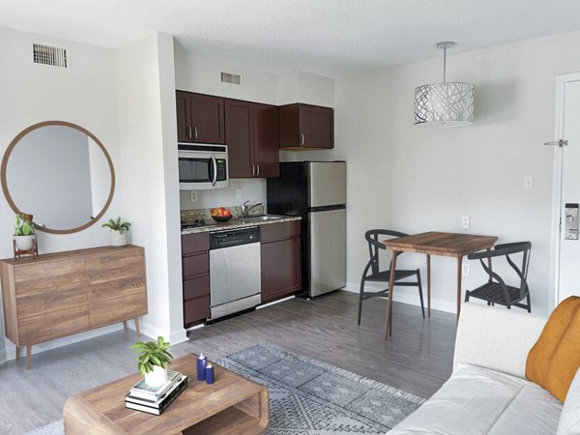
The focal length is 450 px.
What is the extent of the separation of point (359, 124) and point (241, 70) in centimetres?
141

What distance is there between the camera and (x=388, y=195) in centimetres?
483

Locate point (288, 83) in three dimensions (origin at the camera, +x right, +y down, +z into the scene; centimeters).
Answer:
(-2, -144, 489)

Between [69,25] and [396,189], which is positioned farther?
[396,189]

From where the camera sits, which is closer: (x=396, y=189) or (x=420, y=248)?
(x=420, y=248)

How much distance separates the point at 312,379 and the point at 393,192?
94.9 inches

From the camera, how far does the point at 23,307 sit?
3.20m

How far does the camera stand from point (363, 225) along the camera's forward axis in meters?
5.05

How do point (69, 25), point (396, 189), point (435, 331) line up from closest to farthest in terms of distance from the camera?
1. point (69, 25)
2. point (435, 331)
3. point (396, 189)

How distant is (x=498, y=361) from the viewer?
7.00 feet

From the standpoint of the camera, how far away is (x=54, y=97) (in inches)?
143

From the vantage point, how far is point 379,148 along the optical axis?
487 cm

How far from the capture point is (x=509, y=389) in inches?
76.0

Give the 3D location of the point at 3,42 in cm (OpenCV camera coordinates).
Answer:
(-211, -129, 335)

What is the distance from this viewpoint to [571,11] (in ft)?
10.4

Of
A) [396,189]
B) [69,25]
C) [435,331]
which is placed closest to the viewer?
[69,25]

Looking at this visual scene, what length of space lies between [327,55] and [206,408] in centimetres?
335

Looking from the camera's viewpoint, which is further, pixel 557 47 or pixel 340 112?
pixel 340 112

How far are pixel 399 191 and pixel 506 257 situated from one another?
1.23 meters

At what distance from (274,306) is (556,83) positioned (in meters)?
3.24

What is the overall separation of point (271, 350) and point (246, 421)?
4.30 ft

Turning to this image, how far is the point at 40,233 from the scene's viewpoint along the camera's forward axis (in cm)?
360

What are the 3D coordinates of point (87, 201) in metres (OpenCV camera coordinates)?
(-1.72, -0.14, 3.86)
